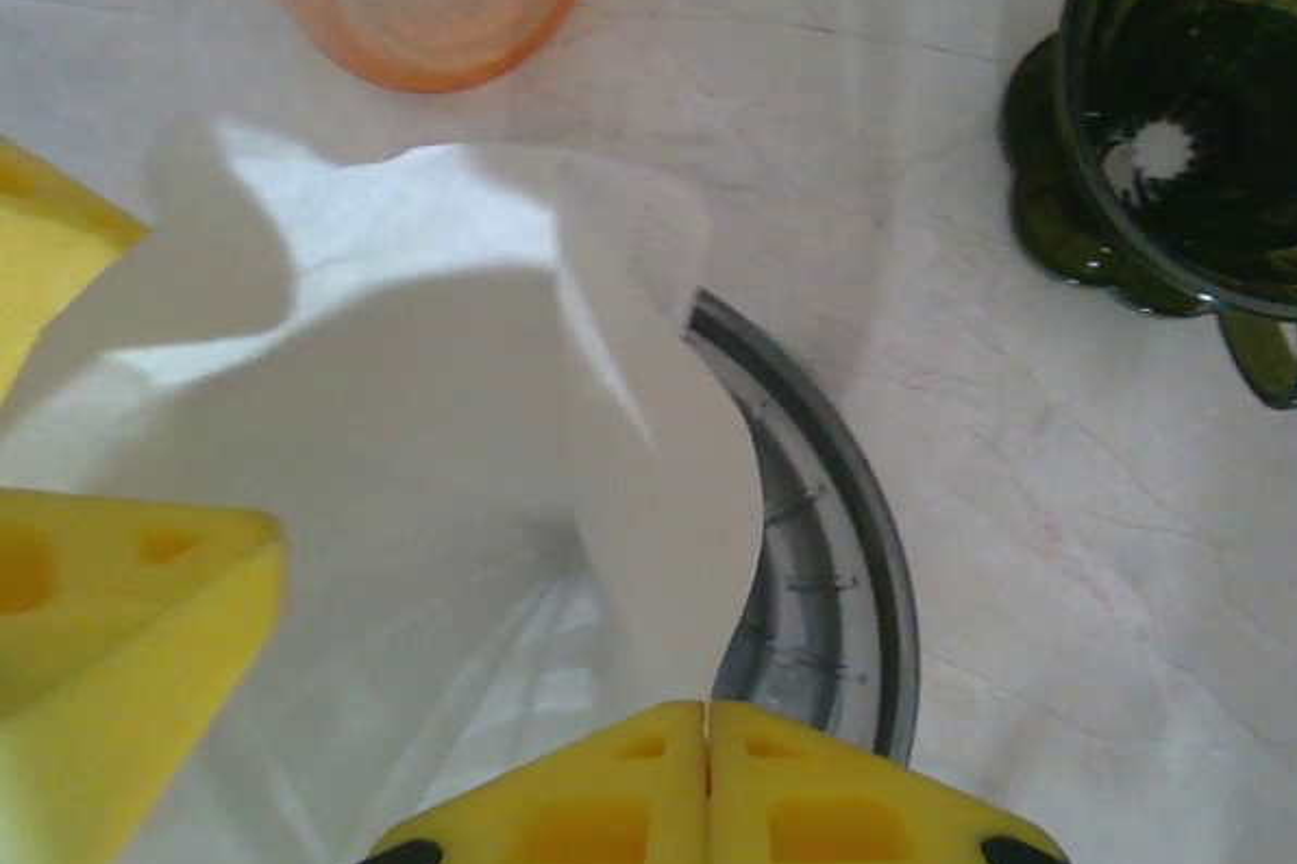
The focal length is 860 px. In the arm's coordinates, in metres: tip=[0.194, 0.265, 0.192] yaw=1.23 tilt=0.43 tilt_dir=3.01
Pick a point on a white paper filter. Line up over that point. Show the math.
White paper filter: pixel (438, 403)
Going straight down, the gripper lands at: (751, 516)
Error right in the picture: about -0.053 m
Error up in the picture: about 0.038 m
Picture right, in the arm's axes = (cos(yaw), sin(yaw)) = (cos(1.23), sin(1.23)) = (0.334, 0.942)
Picture up, in the arm's axes = (-sin(yaw), cos(yaw)) = (-0.942, 0.334)
Move = error right * picture right + error up * picture up = -0.053 * (0.334, 0.942) + 0.038 * (-0.942, 0.334) = (-0.053, -0.037) m
Target = tip + move = (0.194, 0.265) + (-0.053, -0.037) = (0.141, 0.228) m
Distance to move = sqrt((-0.053)^2 + (-0.037)^2) = 0.065 m
Lined up before moving (within 0.02 m)? 0.065 >= 0.02, so no
